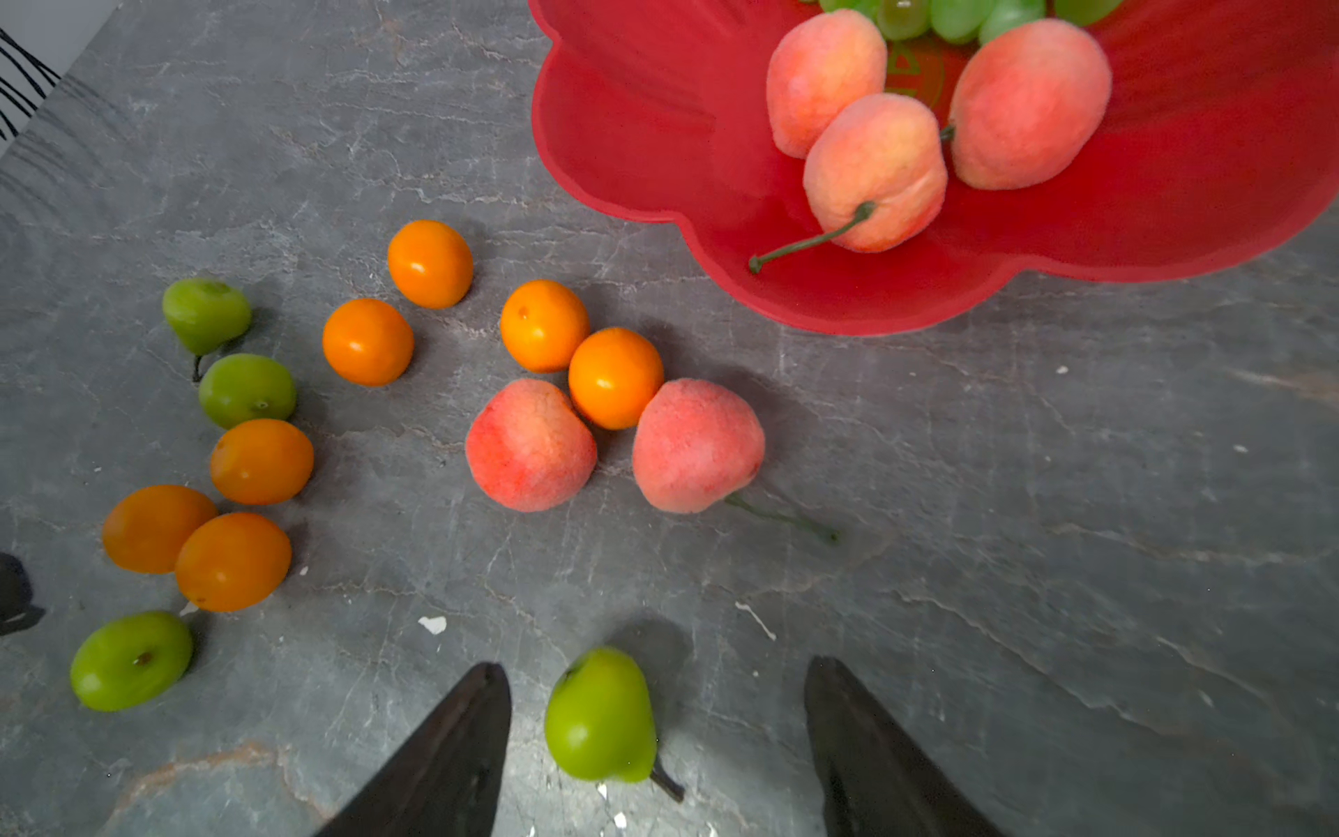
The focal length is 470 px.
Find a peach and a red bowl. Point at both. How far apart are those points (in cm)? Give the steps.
Peach: pixel (527, 443), depth ~ 14.3 cm
Red bowl: pixel (1206, 169), depth ~ 11.8 cm
Gap in the image plane ~ 18.9 cm
Depth gap = 14.3 - 11.8 = 2.5 cm
Straight-line distance = sqrt(gap in the image plane**2 + depth gap**2) = sqrt(18.9**2 + 2.5**2) = 19.1 cm
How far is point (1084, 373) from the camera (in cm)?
14.8
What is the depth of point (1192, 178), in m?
0.12
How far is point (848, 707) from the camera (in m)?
0.08
